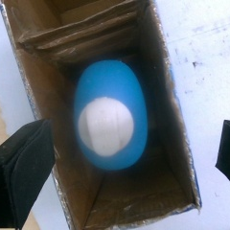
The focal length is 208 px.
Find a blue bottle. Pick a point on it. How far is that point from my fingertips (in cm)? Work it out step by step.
Where the fingertips would meet: pixel (134, 127), depth ≈ 11.2 cm
Blue bottle: pixel (111, 119), depth ≈ 11.4 cm
Forward = object depth − fingertip depth = 11.4 − 11.2 = 0.2 cm
Right of the fingertips ≈ -1.2 cm
Down from the fingertips ≈ -0.4 cm
Distance = √(forward² + right² + down²) = √(0.2² + (-1.2)² + (-0.4)²) = 1.3 cm
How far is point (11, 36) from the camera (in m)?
0.151
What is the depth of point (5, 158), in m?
0.064
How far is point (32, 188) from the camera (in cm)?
7.8
